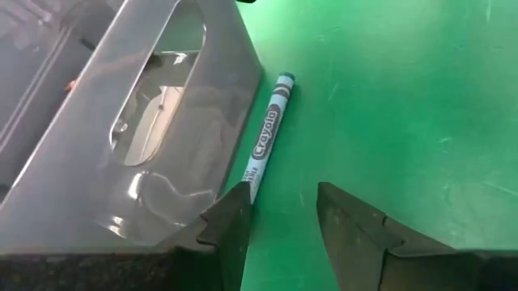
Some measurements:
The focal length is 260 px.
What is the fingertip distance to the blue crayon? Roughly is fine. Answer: about 2 centimetres
